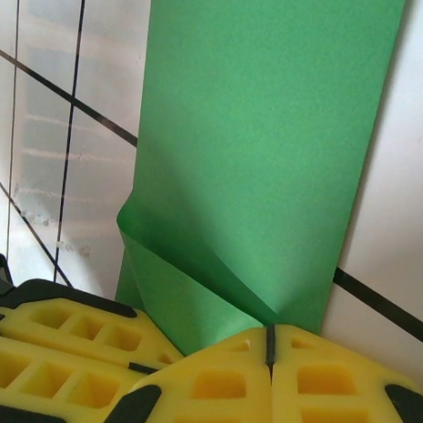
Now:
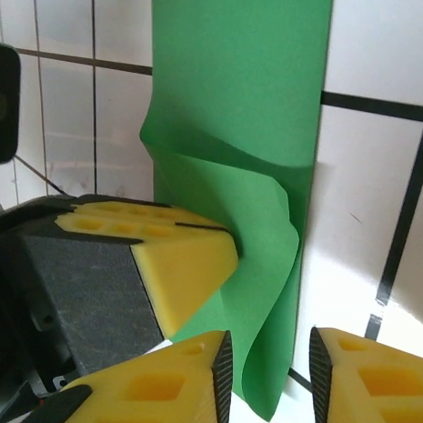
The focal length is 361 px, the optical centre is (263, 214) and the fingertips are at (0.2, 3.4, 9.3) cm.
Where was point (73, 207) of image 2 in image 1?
out of view
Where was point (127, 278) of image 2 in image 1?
out of view
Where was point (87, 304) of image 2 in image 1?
out of view
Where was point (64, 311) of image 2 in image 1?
out of view
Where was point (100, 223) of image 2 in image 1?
[25, 361]
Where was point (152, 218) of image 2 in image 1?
[100, 348]
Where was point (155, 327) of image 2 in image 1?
out of view
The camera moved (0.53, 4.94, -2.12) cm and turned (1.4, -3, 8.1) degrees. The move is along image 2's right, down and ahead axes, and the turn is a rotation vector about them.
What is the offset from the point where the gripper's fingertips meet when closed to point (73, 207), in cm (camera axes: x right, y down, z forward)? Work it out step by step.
Match in image 1: out of view, so can't triangulate
Depth ≈ 13.8 cm
Right of the camera = (x − centre x) × depth / focal length = (73 − 263) × 13.8 / 361 = -7.3 cm
Down from the camera = (y − centre y) × depth / focal length = (207 − 214) × 13.8 / 361 = -0.3 cm
Offset = (right, down, depth) − fingertips = (-7.3, -0.3, 13.8) − (0.2, 3.4, 9.3) = (-7.5, -3.7, 4.5) cm
Is that point where the fingertips would close? no
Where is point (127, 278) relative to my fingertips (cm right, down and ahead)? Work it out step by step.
Match in image 1: out of view, so can't triangulate
Depth ≈ 11.4 cm
Right of the camera = (x − centre x) × depth / focal length = (127 − 263) × 11.4 / 361 = -4.3 cm
Down from the camera = (y − centre y) × depth / focal length = (278 − 214) × 11.4 / 361 = 2.0 cm
Offset = (right, down, depth) − fingertips = (-4.3, 2.0, 11.4) − (0.2, 3.4, 9.3) = (-4.5, -1.4, 2.1) cm
Is that point where the fingertips would close? no
